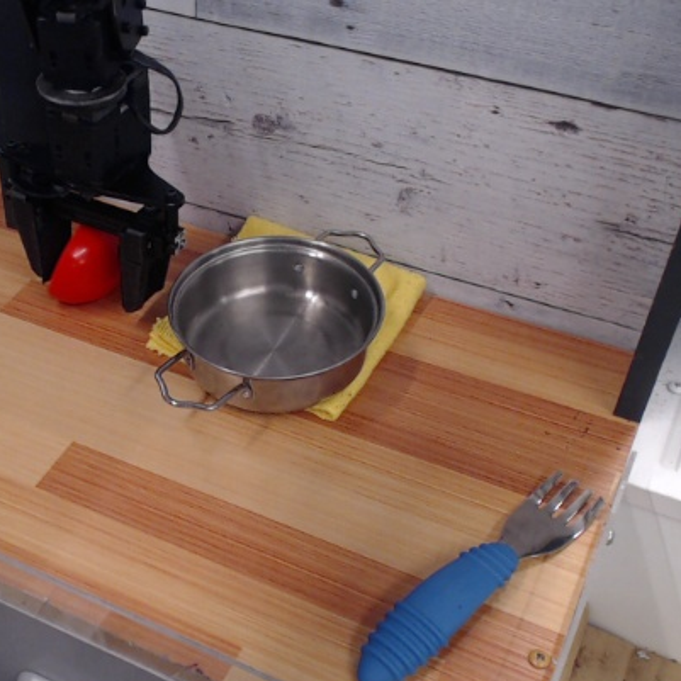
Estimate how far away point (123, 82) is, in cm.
46.4
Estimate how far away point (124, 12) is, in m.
0.432
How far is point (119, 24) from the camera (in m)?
0.435
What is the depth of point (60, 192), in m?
0.513
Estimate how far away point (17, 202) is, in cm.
51.4
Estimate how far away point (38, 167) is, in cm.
49.9
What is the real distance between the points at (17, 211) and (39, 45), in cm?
9.0
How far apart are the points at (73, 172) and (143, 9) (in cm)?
7.9
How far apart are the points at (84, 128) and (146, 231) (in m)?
0.055
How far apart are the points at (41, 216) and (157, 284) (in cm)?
6.7
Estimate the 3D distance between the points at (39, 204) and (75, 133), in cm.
5.4
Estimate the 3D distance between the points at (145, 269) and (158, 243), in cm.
1.4
